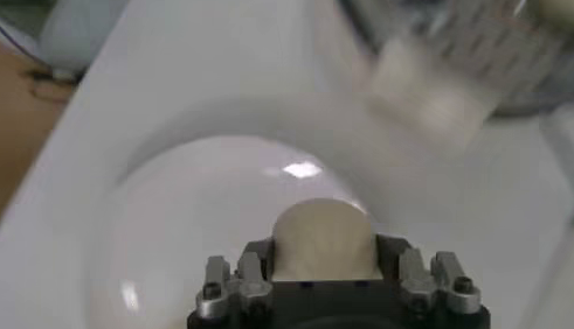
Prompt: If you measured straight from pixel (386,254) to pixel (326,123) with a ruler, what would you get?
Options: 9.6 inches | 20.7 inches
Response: 9.6 inches

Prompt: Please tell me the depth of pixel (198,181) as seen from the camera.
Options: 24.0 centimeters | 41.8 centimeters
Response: 41.8 centimeters

